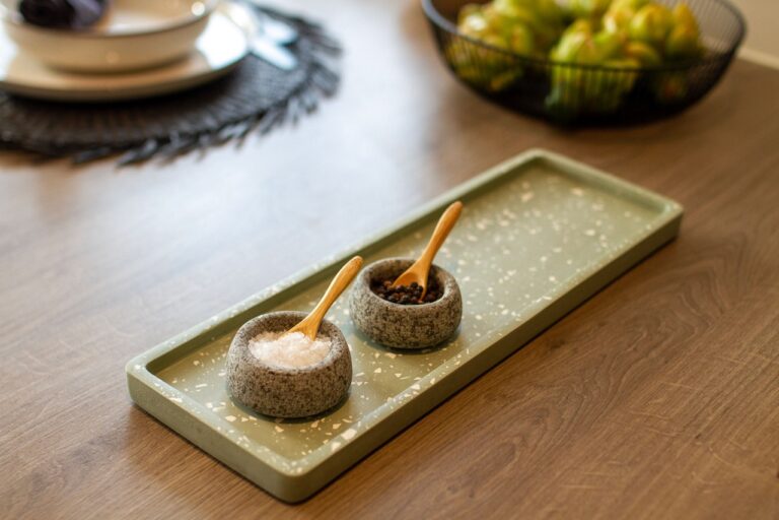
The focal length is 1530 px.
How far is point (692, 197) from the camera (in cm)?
107.2
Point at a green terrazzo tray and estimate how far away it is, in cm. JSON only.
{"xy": [504, 305], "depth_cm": 91.1}
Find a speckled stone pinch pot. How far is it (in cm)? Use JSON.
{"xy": [287, 381], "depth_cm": 78.3}
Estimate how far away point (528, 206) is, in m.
1.023
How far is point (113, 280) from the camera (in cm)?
93.5
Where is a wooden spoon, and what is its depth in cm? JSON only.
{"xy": [430, 250], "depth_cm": 87.3}
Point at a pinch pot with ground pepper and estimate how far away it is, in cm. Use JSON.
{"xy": [405, 307], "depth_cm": 84.4}
